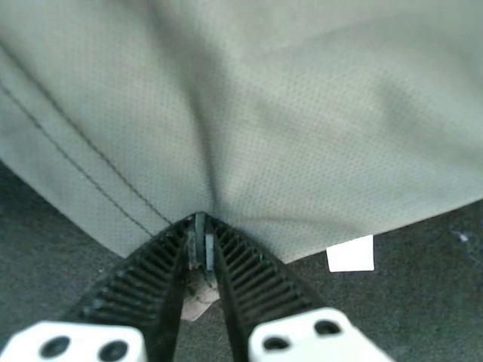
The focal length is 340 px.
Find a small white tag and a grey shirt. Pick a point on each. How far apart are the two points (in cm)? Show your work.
Small white tag: pixel (351, 254), depth ≈ 12.8 cm
Grey shirt: pixel (302, 136), depth ≈ 12.5 cm
Difference in the image plane ≈ 4.8 cm
Depth difference = 12.8 - 12.5 = 0.3 cm
Straight-line distance = sqrt(difference in the image plane^2 + depth difference^2) = sqrt(4.8^2 + 0.3^2) = 4.8 cm
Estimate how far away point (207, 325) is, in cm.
14.0
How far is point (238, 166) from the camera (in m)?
0.12
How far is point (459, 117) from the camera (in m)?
0.12
